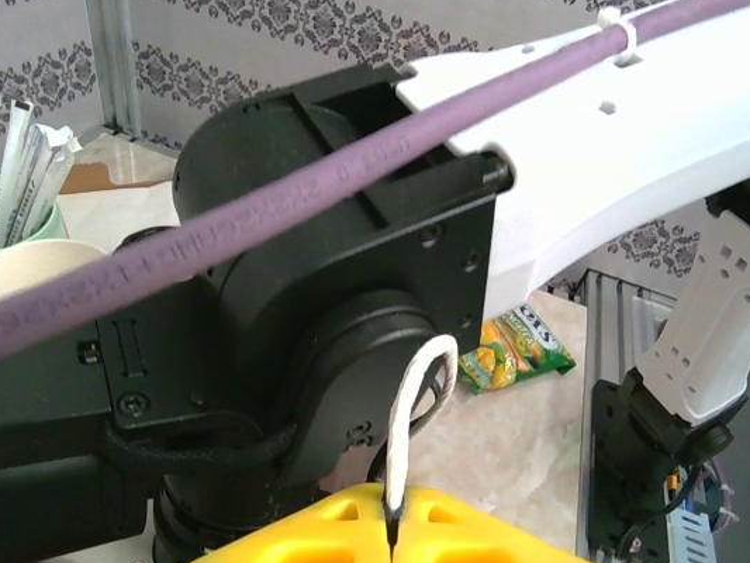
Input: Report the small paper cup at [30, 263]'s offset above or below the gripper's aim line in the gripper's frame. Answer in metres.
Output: down by 0.062
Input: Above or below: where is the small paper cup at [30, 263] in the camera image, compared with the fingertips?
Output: above
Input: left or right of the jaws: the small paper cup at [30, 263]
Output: left
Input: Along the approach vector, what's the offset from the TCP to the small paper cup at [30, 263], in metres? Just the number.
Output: 0.281
